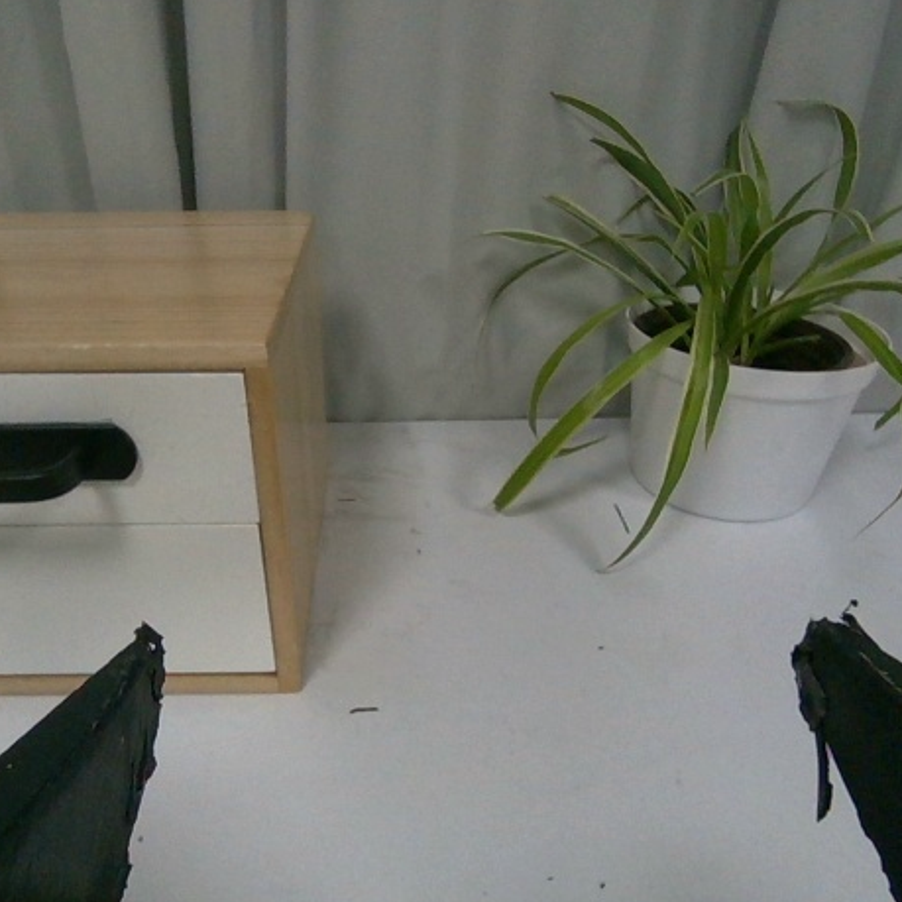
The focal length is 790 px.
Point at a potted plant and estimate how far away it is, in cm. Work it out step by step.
Position in the image: (735, 338)
Edges: (742, 518), (756, 141)
Size in the image = √((756 - 742)² + (518 - 141)²) = 377 px
Actual size ≈ 27.9 cm
Depth = focal length · actual size / size in the image = 790 · 27.9 / 377 = 58.5 cm
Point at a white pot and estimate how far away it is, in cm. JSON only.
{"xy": [781, 423], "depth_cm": 52.2}
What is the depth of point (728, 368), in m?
0.500
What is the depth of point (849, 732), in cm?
9.1
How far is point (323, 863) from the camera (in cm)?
35.6
